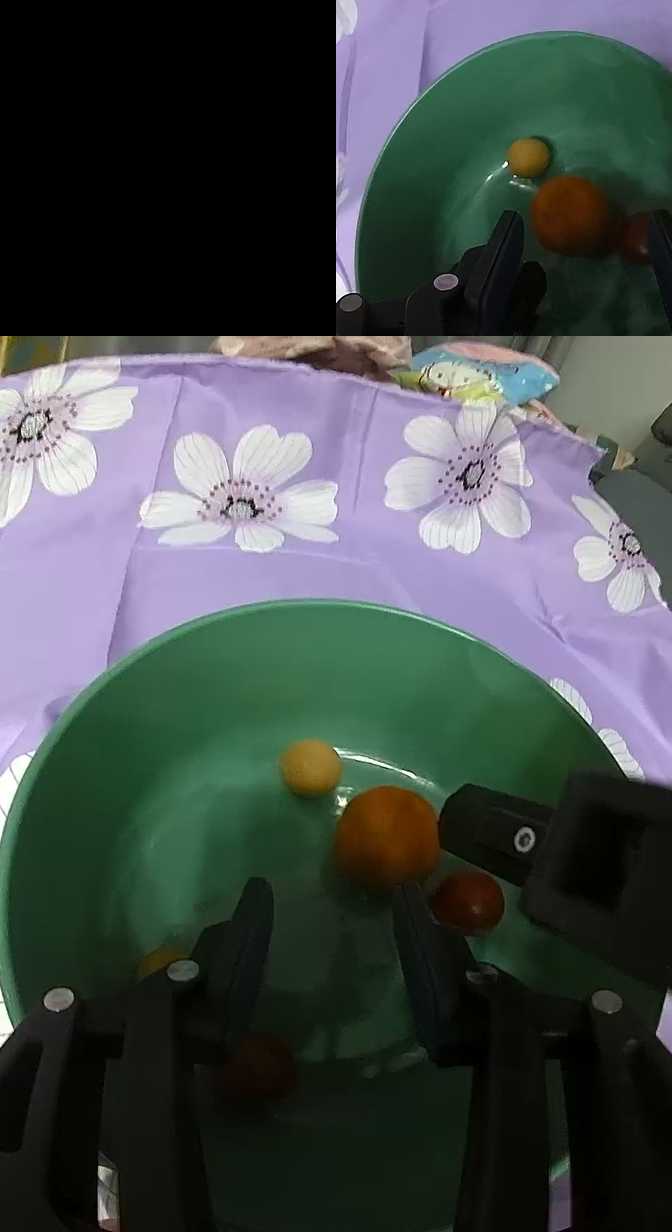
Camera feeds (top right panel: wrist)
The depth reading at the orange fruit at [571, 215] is 15.6 centimetres.
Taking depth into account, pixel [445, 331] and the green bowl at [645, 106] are 13.2 centimetres apart.
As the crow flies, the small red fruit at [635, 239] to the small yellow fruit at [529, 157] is 8.4 centimetres.
